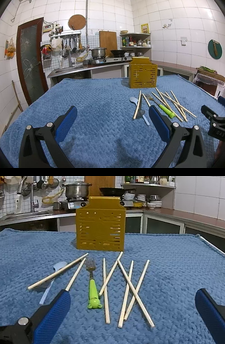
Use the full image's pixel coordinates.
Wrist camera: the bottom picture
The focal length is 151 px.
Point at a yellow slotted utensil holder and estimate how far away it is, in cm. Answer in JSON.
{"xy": [100, 229], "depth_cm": 44.5}
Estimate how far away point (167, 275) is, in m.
0.34
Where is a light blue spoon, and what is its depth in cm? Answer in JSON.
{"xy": [51, 281], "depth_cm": 28.0}
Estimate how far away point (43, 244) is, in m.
0.48
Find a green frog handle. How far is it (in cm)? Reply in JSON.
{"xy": [93, 288], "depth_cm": 26.8}
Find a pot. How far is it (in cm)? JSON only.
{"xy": [78, 191], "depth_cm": 133.4}
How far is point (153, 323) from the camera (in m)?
0.20
